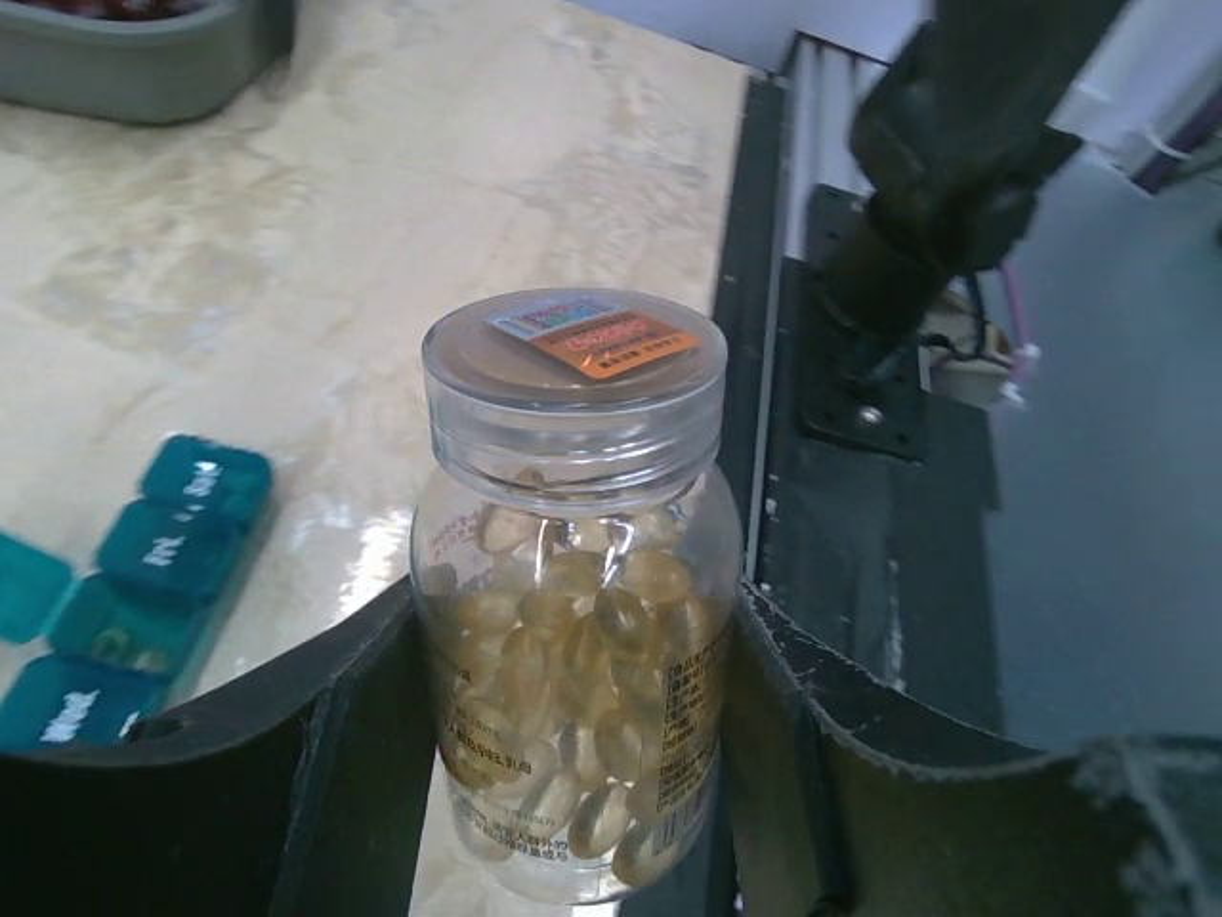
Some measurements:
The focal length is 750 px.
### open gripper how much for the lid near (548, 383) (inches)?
Something like 1.4in.

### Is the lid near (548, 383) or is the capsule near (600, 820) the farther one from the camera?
The more distant is the capsule.

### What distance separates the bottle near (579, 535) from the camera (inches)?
I'd estimate 3.8in.

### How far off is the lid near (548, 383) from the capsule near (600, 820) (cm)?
Best guess: 7.0cm.

